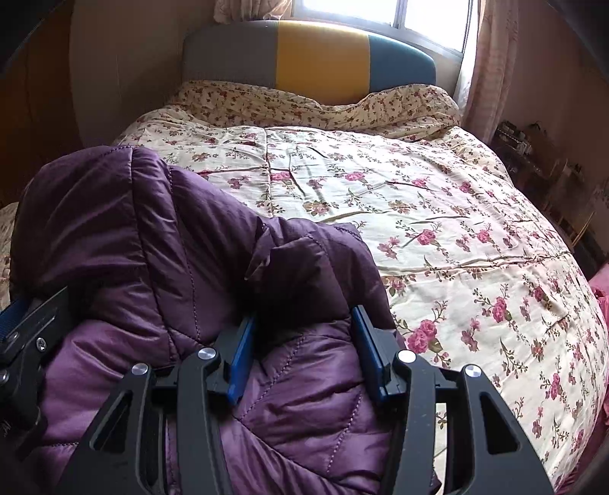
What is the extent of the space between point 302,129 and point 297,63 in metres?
0.43

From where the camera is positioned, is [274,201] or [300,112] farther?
[300,112]

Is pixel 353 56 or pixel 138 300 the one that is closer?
pixel 138 300

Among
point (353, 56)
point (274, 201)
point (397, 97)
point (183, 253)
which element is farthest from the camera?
point (397, 97)

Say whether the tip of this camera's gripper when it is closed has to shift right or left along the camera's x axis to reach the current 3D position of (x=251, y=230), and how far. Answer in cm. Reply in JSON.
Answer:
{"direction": "left", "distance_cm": 2.6}

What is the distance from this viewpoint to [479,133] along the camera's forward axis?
943 millimetres

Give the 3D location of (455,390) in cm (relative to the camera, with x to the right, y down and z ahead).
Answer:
(5.4, 4.8, 5.9)

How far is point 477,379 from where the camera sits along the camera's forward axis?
2.18 inches

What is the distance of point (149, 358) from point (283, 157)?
285 mm

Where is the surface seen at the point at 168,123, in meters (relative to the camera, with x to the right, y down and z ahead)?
(-0.389, -0.379, 0.511)

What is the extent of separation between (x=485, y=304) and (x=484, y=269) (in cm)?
5.0

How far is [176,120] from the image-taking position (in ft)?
1.75

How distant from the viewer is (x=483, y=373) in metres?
0.06

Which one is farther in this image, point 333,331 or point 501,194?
point 501,194

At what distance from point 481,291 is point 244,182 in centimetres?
27.4

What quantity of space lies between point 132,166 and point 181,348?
3.43 inches

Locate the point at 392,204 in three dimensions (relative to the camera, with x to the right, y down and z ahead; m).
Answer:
(0.104, -0.059, 0.254)

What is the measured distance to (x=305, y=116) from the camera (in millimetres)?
746

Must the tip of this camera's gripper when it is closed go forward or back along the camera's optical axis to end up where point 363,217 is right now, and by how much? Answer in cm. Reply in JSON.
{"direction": "forward", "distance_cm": 9.8}

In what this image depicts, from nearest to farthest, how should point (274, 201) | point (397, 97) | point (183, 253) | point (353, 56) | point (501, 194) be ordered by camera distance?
point (183, 253) → point (274, 201) → point (501, 194) → point (353, 56) → point (397, 97)

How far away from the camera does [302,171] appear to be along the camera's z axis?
279mm

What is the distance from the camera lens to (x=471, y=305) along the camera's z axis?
161mm

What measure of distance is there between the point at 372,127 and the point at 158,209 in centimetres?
96.2

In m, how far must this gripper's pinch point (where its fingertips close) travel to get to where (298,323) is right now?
0.03

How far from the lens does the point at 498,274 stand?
18.8 cm

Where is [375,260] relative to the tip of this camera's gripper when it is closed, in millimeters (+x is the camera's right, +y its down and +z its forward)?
(58, -32, 59)

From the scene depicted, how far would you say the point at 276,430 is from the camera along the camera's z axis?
6.5 centimetres
